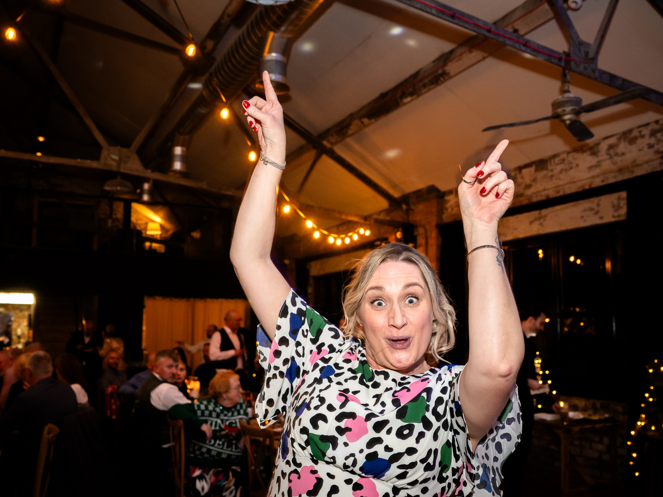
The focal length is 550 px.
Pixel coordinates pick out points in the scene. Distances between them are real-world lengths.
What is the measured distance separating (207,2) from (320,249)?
4.76 m

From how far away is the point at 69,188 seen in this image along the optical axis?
39.7 feet

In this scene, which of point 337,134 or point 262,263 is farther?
point 337,134

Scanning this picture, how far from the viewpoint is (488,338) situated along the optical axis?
0.82 metres

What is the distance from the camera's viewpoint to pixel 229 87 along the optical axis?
5.21 m

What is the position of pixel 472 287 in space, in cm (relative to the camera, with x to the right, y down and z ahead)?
(22, 6, 85)

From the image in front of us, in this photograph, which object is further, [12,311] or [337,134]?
[12,311]

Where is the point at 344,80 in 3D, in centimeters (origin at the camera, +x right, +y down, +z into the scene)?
(14, -184, 606)

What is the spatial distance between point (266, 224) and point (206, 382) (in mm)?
5640

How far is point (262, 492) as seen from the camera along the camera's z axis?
13.4 ft

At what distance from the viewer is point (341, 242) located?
26.5ft

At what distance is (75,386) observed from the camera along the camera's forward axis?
4242 mm

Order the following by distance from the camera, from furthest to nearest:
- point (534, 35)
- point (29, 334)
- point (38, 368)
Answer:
point (29, 334)
point (534, 35)
point (38, 368)

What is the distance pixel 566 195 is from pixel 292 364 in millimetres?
4937

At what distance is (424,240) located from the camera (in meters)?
7.31

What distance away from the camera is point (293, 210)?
944cm

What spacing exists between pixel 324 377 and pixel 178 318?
11.0 m

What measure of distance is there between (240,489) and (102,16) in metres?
6.80

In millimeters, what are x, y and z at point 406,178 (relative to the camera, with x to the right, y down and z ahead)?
(978, -914, 7251)

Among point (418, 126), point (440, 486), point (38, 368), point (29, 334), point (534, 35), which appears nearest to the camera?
point (440, 486)

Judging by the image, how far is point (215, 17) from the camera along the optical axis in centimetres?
620

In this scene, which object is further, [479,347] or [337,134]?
[337,134]

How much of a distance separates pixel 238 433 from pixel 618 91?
13.4ft
